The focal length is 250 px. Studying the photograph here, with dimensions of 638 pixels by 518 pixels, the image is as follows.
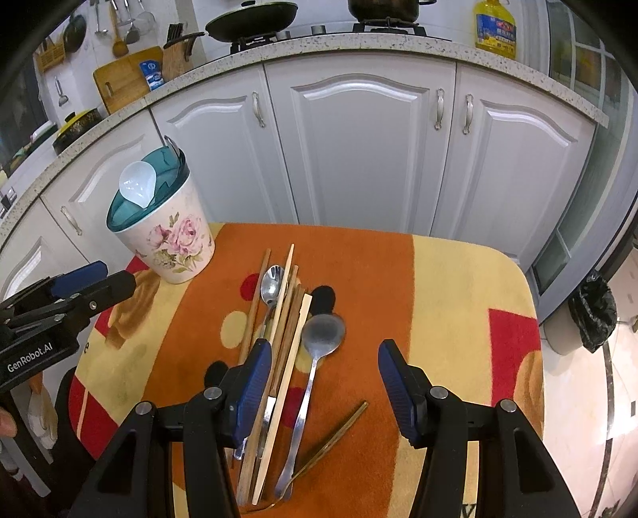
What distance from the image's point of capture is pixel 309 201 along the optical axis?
2.471 feet

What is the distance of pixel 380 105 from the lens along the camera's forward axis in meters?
0.45

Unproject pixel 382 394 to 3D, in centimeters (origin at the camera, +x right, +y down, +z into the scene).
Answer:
(5.0, 9.1, 18.2)

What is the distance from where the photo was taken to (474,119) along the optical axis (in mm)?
393

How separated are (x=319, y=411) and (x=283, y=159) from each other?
2.168 ft

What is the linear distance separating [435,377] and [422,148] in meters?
0.55

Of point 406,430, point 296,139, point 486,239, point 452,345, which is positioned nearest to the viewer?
point 406,430

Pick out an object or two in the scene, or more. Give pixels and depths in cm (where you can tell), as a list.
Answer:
- fork (331, 438): 16.4 cm
- small table (478, 319): 20.6 cm
- black bin (590, 311)

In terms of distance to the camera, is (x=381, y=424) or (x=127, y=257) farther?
(x=127, y=257)

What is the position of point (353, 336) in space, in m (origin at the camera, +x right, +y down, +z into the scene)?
(0.029, 0.048, 0.216)

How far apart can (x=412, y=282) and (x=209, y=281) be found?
0.23 meters

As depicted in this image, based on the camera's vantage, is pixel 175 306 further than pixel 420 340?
Yes

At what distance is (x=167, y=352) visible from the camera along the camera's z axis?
22.7cm

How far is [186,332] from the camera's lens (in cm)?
24.0

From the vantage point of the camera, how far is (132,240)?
20.2cm

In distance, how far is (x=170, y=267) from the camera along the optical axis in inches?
10.03

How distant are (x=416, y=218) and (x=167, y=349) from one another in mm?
714

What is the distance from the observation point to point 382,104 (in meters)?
0.44
